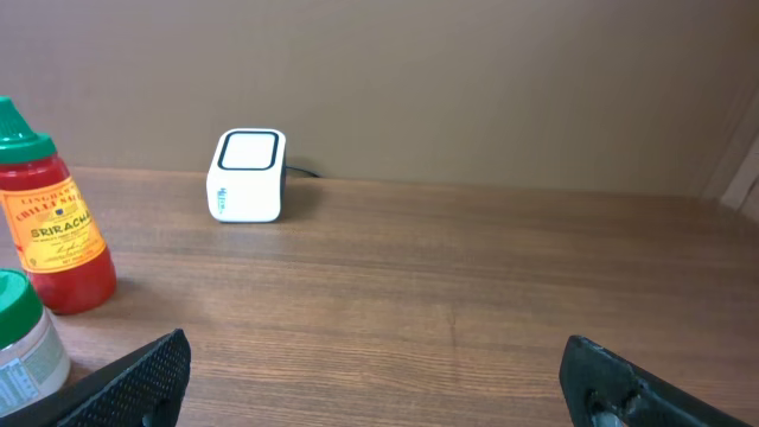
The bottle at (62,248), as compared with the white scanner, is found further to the left in the image.
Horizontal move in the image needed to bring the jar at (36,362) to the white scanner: right.
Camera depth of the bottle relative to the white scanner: closer.
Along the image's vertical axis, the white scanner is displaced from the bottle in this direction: up.
